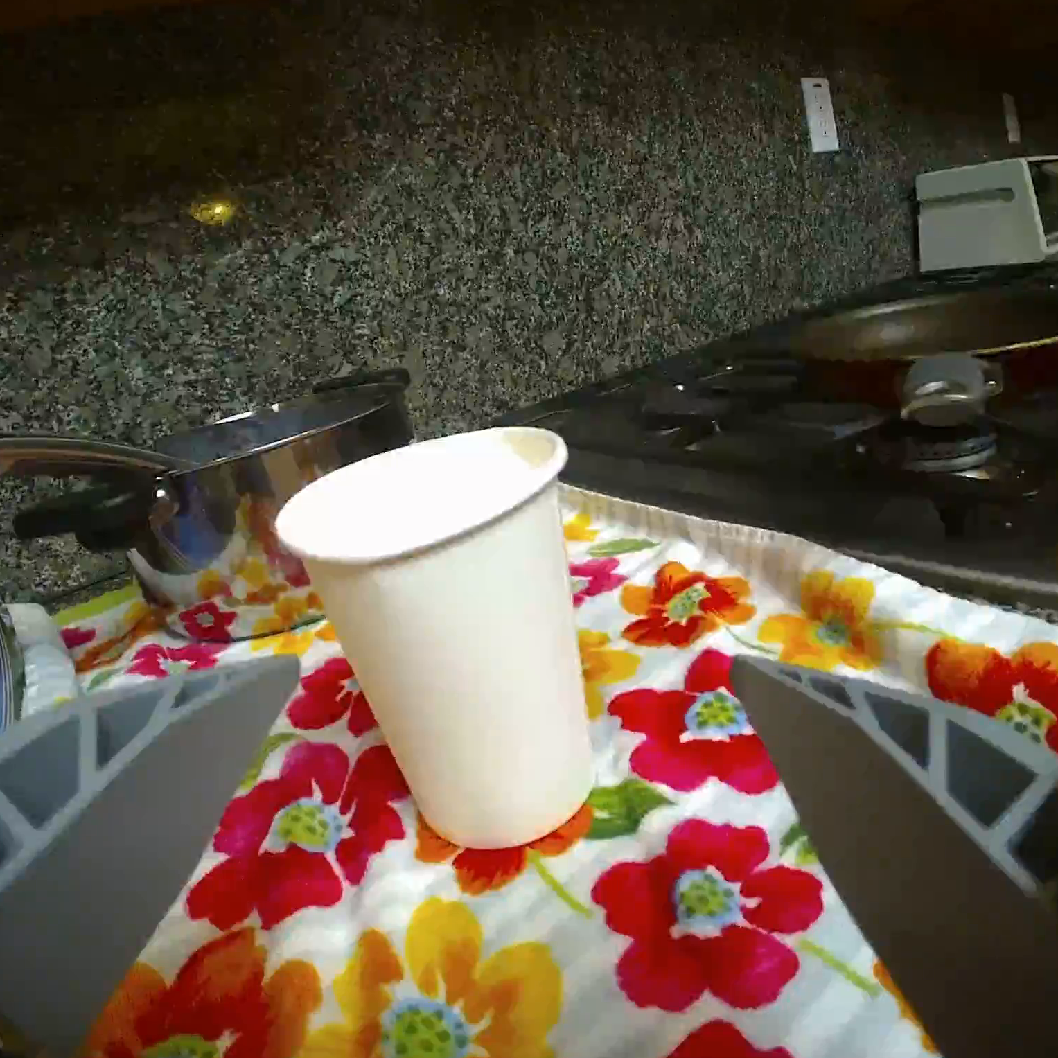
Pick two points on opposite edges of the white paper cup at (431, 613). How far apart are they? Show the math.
Real size ≈ 12.2 cm
Edges: (418, 443), (450, 840)
Size in pixels = √((450 - 418)² + (840 - 443)²) = 398 px
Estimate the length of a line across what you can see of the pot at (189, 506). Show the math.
Real size ≈ 11.5 cm
Edges: (170, 435), (202, 637)
Size in pixels = √((202 - 170)² + (637 - 435)²) = 205 px
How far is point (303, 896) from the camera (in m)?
0.18
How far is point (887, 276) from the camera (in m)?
1.10
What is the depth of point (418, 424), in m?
0.68
